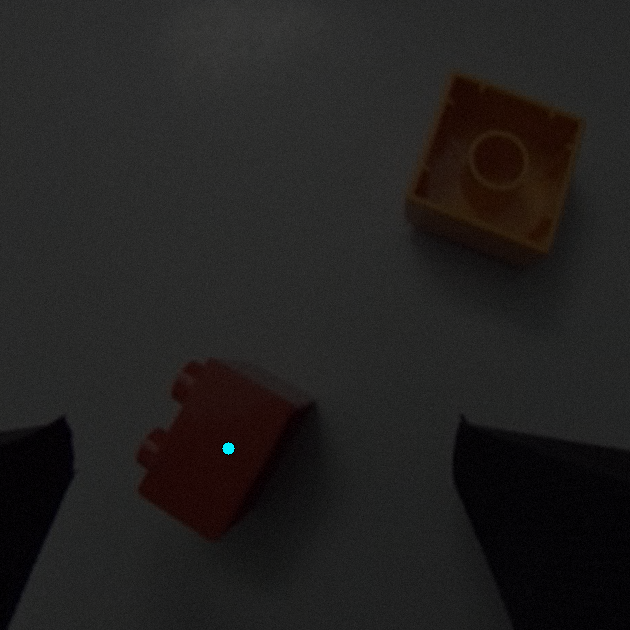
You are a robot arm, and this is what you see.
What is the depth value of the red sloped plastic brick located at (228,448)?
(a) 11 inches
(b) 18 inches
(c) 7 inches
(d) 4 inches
(d)
